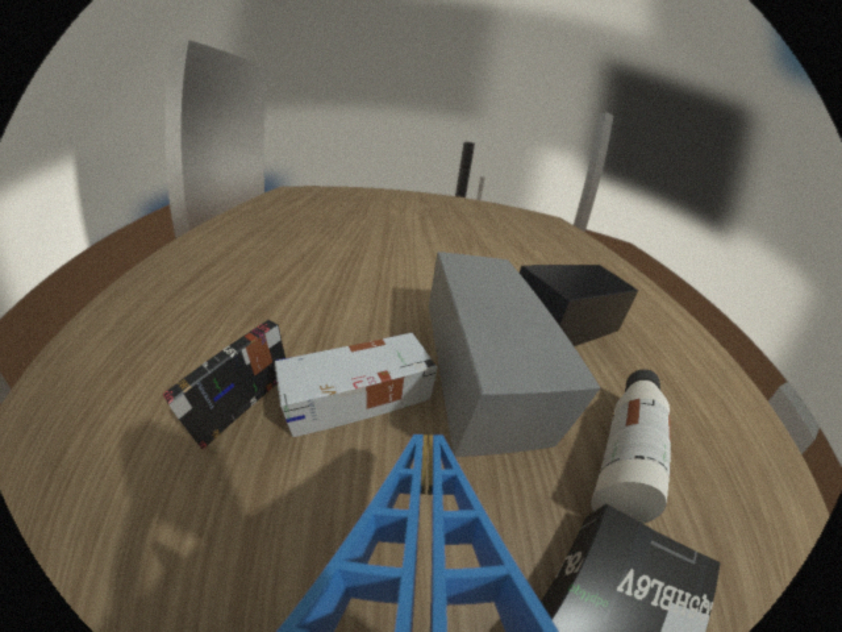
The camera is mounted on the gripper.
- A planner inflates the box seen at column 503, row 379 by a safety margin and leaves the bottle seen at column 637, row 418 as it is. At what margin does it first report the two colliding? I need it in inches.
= 1.1
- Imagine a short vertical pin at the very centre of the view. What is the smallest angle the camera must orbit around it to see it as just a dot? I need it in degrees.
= 56
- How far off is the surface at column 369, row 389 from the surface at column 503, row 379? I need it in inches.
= 2.7
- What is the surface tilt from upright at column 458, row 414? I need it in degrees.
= 0
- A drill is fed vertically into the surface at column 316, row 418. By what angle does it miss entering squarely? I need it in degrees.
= 90
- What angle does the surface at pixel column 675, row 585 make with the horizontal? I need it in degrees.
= 0
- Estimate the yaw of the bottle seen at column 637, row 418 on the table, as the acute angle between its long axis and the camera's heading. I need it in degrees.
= 34
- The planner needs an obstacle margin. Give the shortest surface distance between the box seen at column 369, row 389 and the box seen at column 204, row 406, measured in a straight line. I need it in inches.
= 0.4
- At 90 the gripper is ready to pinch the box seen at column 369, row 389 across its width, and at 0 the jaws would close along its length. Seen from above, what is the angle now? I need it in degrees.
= 29
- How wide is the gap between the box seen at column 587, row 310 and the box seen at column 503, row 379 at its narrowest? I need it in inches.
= 0.4
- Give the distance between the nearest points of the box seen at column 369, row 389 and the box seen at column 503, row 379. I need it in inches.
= 0.4
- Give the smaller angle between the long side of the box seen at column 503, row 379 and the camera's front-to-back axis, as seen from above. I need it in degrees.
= 9
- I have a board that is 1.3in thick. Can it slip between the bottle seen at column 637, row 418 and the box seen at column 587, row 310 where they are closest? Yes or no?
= yes
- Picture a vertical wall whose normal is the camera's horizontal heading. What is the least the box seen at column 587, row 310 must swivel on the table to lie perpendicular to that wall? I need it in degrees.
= 63
